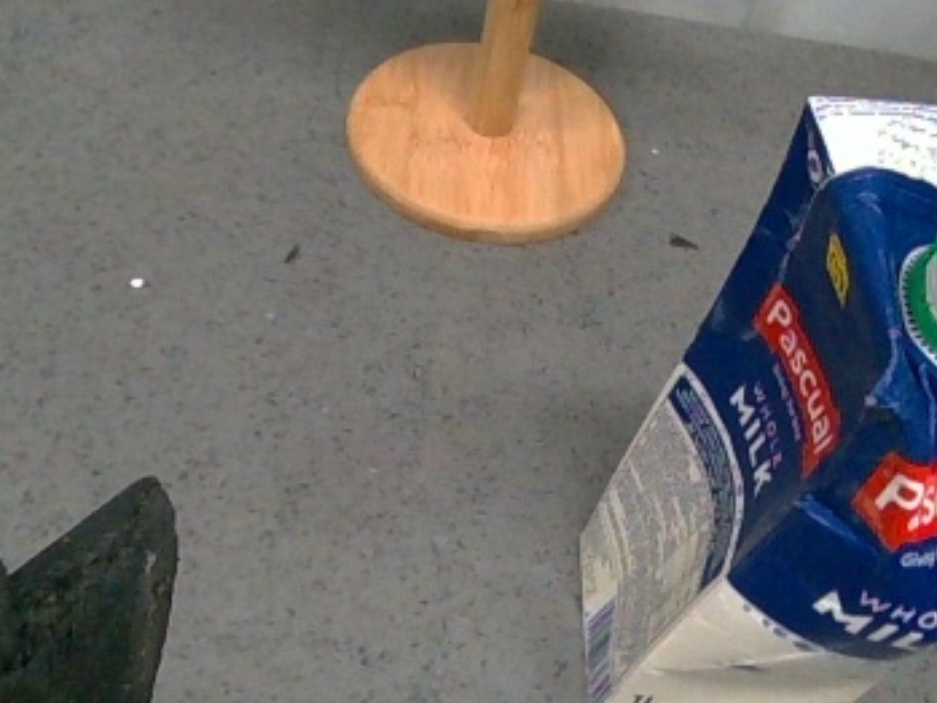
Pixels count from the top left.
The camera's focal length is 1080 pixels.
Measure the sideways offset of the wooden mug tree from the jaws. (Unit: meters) left 0.023
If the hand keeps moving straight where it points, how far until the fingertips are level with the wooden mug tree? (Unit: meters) 0.393
